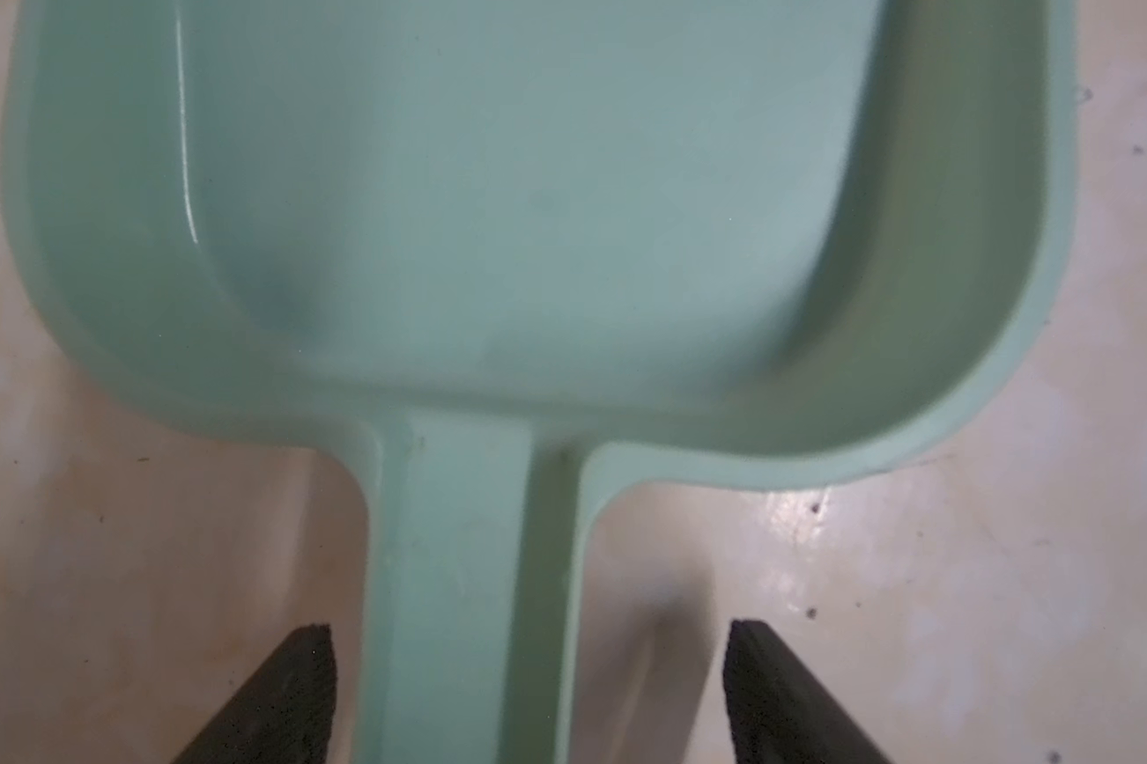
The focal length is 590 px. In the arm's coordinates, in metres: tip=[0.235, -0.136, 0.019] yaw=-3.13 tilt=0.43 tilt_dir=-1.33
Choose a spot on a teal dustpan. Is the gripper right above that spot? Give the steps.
Teal dustpan: at (540, 155)
Where the gripper would land: (524, 621)
Gap right in the image ≈ 0.004 m
Gap up in the image ≈ 0.079 m
Image right, in the arm's axes = (cos(yaw), sin(yaw)) = (cos(-3.13), sin(-3.13)) = (-1.000, -0.012)
Image up, in the arm's axes = (-sin(yaw), cos(yaw)) = (0.012, -1.000)
Move = gap right · image right + gap up · image up = 0.004 · (-1.000, -0.012) + 0.079 · (0.012, -1.000) = (-0.003, -0.079) m
New position = tip + move = (0.235, -0.136) + (-0.003, -0.079) = (0.232, -0.215) m
Distance to move = √((-0.003)² + (-0.079)²) = 0.079 m
Lined up (within 0.02 m)? 0.079 ≥ 0.02, so no
